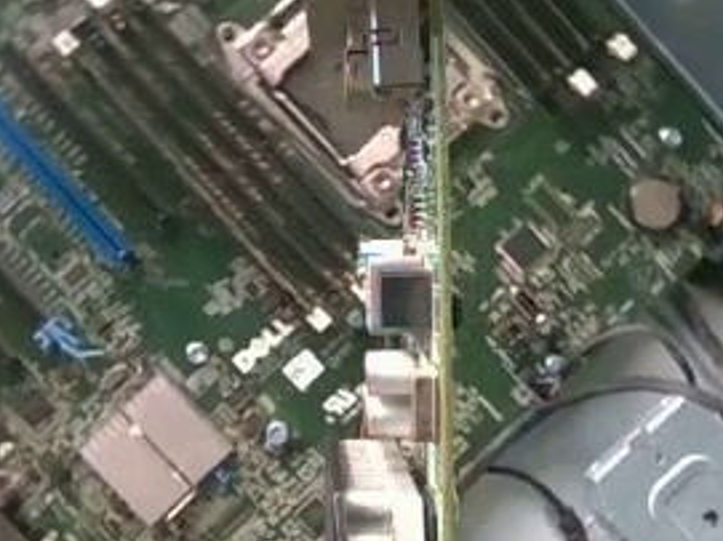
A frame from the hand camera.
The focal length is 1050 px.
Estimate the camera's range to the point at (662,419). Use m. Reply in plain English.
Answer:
Relative to the camera, the point at (662,419) sits at a depth of 0.334 m.
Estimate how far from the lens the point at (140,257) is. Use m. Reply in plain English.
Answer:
From the viewpoint of this photo, the point at (140,257) is 0.405 m away.
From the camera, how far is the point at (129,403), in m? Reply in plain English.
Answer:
The point at (129,403) is at a depth of 0.397 m.
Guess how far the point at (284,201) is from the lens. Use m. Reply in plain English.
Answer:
The camera is separated from the point at (284,201) by 0.407 m.
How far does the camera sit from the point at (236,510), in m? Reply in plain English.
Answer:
The range from the camera to the point at (236,510) is 0.405 m.
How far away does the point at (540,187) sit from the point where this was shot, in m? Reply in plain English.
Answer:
Seen from the camera, the point at (540,187) lies at a depth of 0.416 m.
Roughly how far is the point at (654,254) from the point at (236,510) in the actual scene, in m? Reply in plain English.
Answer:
Taking depth into account, the point at (654,254) and the point at (236,510) are 0.193 m apart.
